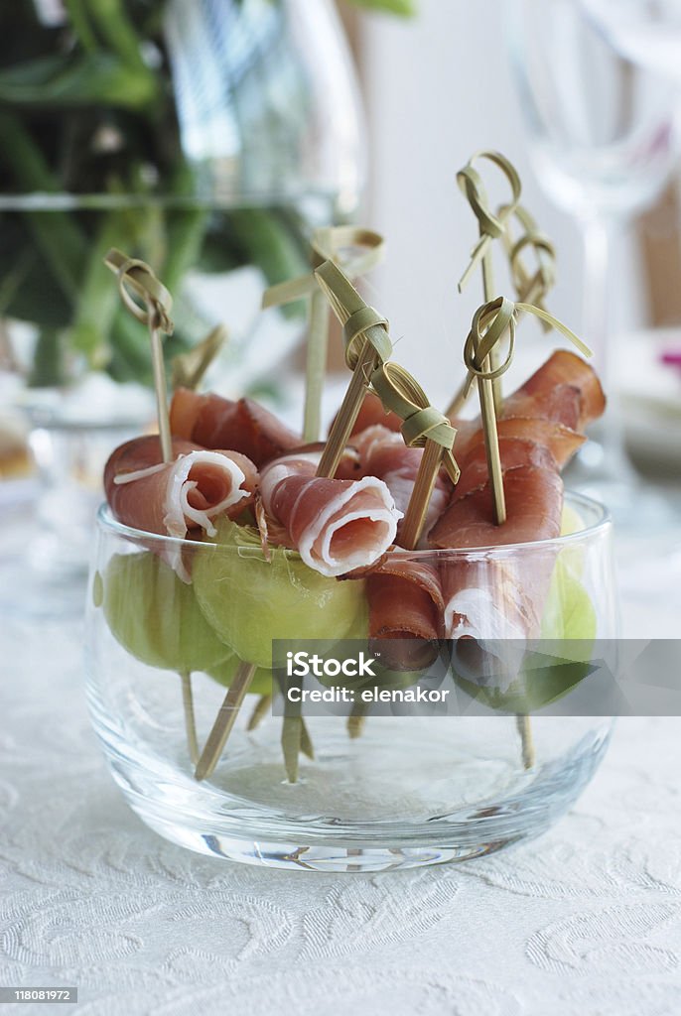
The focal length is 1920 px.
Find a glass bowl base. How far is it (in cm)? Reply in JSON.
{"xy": [355, 833], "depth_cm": 37.3}
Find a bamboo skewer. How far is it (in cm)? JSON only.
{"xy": [157, 325], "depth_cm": 39.5}
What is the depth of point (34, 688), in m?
0.512
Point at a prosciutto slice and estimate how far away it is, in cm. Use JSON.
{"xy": [498, 582], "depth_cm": 35.8}
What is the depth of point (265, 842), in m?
0.377
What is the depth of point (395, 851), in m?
0.376
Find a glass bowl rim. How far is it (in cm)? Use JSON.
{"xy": [406, 555], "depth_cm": 35.1}
